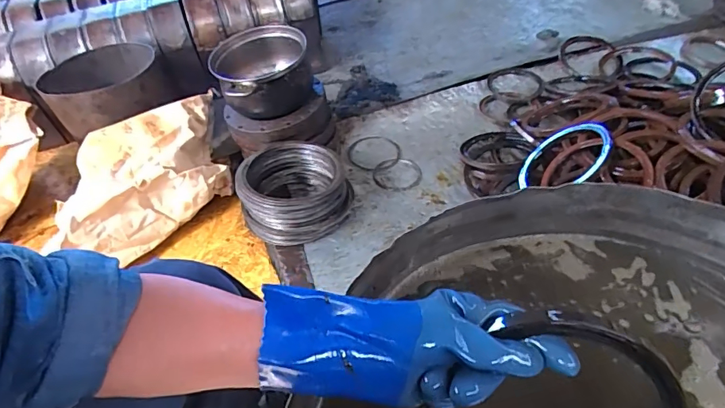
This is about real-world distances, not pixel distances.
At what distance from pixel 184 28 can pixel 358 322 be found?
1393mm

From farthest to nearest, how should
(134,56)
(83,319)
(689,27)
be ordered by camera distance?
1. (689,27)
2. (134,56)
3. (83,319)

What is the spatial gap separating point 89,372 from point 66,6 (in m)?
1.732

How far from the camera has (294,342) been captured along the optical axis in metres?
0.325

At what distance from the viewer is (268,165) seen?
3.436 ft

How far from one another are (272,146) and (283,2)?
72.0 cm

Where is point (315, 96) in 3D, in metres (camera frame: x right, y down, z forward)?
(-0.118, -0.266, 1.137)

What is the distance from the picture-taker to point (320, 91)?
114.3 centimetres

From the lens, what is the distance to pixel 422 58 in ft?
5.508

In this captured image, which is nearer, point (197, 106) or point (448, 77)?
point (197, 106)

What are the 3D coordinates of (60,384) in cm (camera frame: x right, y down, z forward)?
(-18.9, 11.3, 28.6)

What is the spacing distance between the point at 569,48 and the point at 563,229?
115.2cm

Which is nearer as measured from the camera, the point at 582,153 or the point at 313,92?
the point at 582,153

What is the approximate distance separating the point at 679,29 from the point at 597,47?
1.458ft

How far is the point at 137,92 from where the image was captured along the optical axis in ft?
3.602

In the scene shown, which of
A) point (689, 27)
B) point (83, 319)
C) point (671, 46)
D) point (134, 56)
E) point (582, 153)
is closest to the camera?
point (83, 319)

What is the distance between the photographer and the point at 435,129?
1256 millimetres

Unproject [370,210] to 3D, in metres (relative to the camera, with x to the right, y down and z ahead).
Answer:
(0.018, 0.015, 1.044)

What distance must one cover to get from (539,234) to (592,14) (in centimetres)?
156.1

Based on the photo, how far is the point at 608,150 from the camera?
0.879 meters

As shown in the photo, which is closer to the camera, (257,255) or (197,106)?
(257,255)

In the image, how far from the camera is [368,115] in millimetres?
1284

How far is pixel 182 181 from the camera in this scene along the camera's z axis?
3.303 ft
